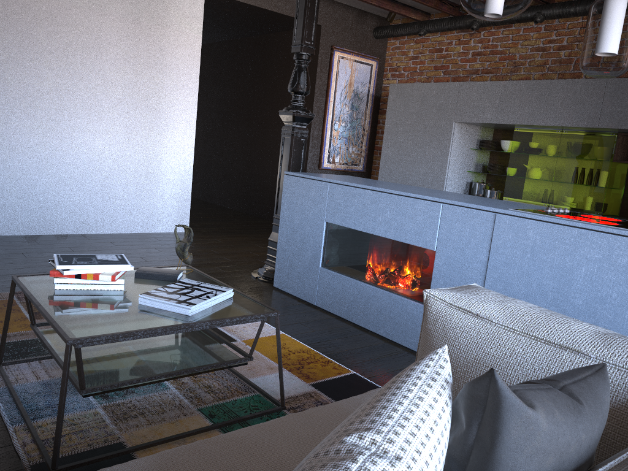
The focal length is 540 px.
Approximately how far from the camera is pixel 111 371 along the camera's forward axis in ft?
6.17

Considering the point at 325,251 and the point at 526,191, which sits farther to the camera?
the point at 526,191

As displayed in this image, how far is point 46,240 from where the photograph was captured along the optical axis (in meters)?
4.66

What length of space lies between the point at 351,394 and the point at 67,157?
3736 mm

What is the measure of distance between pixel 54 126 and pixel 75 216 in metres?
0.82

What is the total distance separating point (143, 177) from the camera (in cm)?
534

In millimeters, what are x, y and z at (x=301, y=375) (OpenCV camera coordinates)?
(-57, 618, 2462)

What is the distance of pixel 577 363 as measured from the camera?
126 cm

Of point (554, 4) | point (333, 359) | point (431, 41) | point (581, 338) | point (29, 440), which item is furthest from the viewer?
point (431, 41)

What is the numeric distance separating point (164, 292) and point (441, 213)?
1.45 m

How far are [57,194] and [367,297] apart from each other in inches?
126

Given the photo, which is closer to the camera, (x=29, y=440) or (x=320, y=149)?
(x=29, y=440)

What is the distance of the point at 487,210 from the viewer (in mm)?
2560

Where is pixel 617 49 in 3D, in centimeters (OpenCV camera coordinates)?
(124, -78, 223)

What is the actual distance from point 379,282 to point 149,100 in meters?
3.27

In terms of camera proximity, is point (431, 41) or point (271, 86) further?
point (271, 86)

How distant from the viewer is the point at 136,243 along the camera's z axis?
4.91m

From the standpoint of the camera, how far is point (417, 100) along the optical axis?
5769mm

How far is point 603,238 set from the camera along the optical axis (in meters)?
2.15

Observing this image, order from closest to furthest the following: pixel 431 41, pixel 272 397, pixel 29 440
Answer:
pixel 29 440 < pixel 272 397 < pixel 431 41

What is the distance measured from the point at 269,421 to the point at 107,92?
14.5 feet

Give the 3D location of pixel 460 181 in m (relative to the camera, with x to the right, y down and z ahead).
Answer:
(1.53, -0.60, 5.68)

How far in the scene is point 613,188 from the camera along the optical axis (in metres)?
4.73
